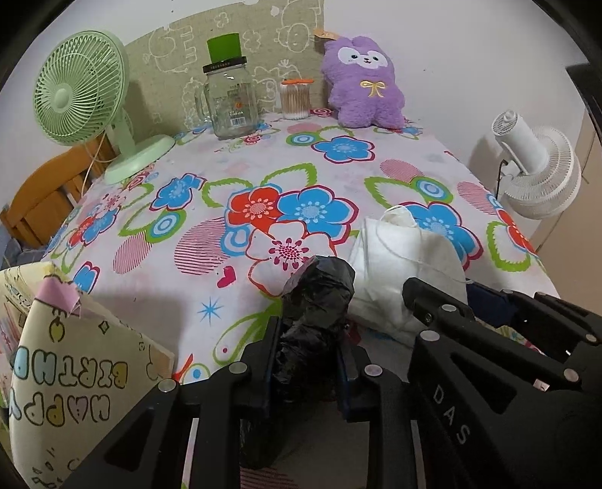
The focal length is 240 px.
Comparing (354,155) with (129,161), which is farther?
(129,161)

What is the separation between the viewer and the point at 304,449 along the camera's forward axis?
84 millimetres

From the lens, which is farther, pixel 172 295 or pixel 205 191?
pixel 205 191

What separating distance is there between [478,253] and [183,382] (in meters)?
0.241

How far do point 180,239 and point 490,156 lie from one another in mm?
832

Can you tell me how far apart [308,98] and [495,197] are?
1.730 feet

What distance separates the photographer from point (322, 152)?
11.35 inches

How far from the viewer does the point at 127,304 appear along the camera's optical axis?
0.150m

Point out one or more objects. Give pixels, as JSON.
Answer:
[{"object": "birthday gift bag", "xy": [68, 375]}]

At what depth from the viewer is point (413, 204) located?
204 mm

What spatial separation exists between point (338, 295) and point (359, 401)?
0.046 meters

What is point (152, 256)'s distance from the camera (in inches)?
7.29

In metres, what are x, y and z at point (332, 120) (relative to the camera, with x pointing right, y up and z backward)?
(0.056, 0.227, -0.385)

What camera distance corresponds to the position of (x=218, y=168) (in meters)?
0.286

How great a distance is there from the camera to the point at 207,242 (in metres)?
0.189

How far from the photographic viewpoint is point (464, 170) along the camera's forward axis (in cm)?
25.9

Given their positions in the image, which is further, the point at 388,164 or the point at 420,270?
the point at 388,164

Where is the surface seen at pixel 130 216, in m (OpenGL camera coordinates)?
(-0.217, 0.040, -0.240)
